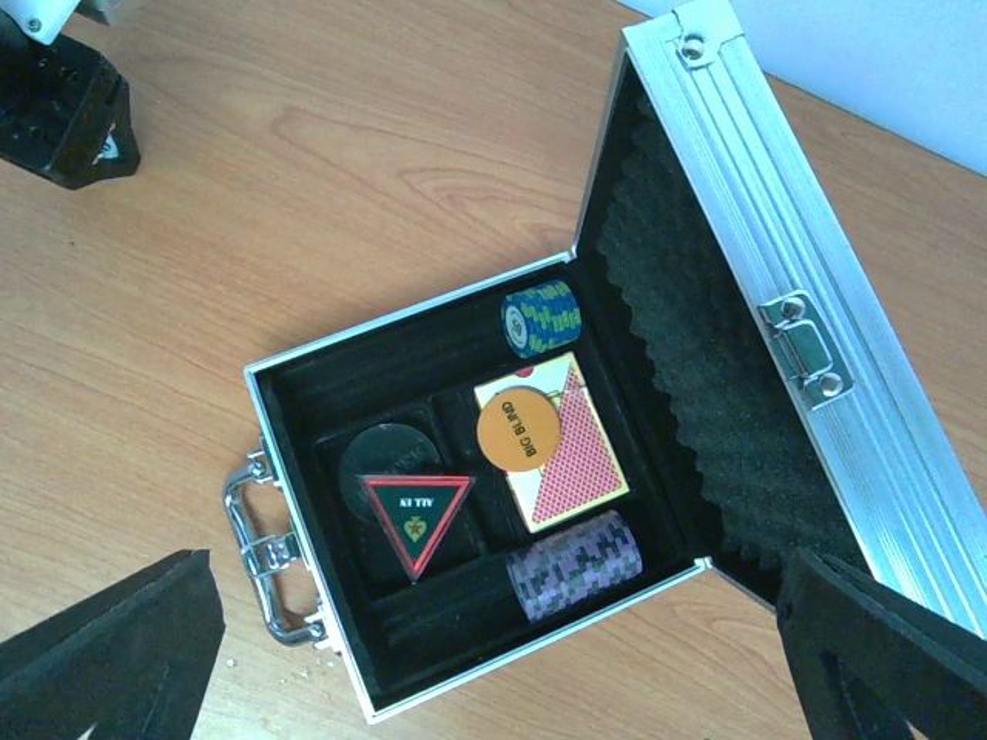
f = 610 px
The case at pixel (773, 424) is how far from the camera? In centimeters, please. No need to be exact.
~22 centimeters.
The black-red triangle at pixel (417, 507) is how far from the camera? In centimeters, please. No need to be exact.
~35 centimeters.
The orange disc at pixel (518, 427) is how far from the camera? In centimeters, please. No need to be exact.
~35 centimeters.
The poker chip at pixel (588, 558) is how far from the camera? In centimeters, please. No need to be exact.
~33 centimeters.
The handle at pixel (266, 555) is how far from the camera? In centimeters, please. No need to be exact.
~34 centimeters.
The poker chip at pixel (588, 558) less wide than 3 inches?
Yes.
